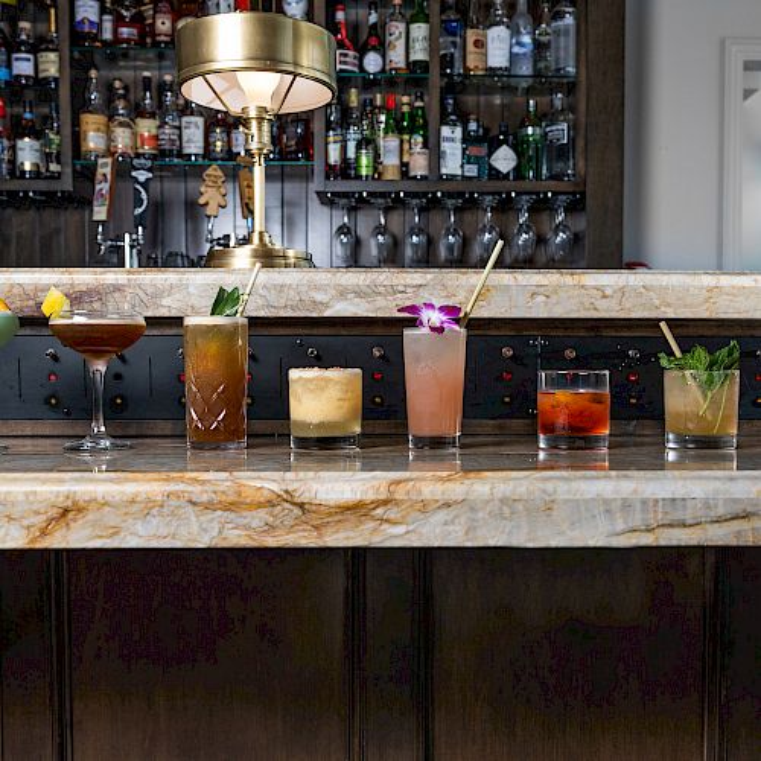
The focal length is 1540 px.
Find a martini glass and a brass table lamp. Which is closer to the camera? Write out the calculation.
Martini glass: at (98, 356), depth ≈ 186.4 cm
Brass table lamp: at (256, 96), depth ≈ 241.5 cm
Comparison: 186.4 < 241.5
Closer: martini glass
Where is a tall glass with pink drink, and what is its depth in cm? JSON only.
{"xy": [434, 387], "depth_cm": 181.0}
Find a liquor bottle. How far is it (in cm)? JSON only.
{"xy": [352, 133], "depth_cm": 421.9}
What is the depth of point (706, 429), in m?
1.831
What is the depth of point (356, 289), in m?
2.166
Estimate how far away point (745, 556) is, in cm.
180.4
